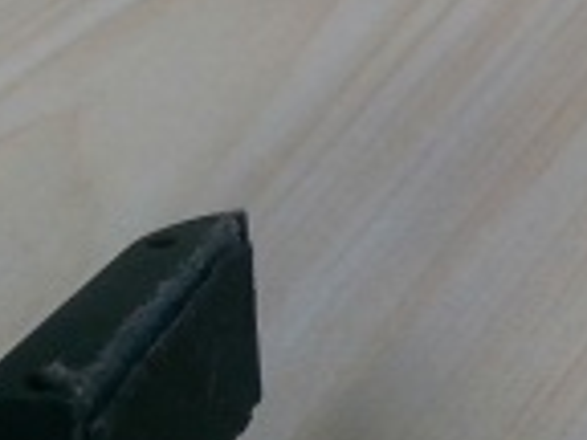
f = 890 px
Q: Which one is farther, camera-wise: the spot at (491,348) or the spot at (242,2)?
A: Looks like the spot at (242,2).
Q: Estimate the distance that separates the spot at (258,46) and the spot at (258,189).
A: roughly 27 mm
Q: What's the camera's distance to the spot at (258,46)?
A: It's roughly 154 mm from the lens.
